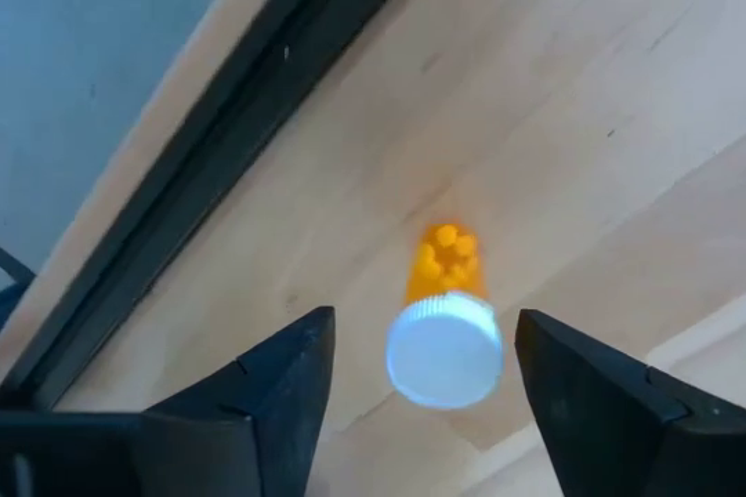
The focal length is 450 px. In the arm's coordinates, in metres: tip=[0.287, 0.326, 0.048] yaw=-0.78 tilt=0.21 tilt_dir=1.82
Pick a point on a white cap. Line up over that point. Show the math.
White cap: at (444, 340)
Where the gripper would land: (429, 330)
Gap right in the picture ≈ 0.005 m
Gap up in the picture ≈ 0.002 m
Picture right, in the arm's axes = (cos(yaw), sin(yaw)) = (cos(-0.78), sin(-0.78)) = (0.711, -0.703)
Picture up, in the arm's axes = (-sin(yaw), cos(yaw)) = (0.703, 0.711)
Move = gap right · picture right + gap up · picture up = 0.005 · (0.711, -0.703) + 0.002 · (0.703, 0.711) = (0.005, -0.002) m
Target = tip + move = (0.287, 0.326) + (0.005, -0.002) = (0.292, 0.324) m
Length of the move = √(0.005² + (-0.002)²) = 0.005 m
Already lined up (within 0.02 m)? 0.005 < 0.02, so yes
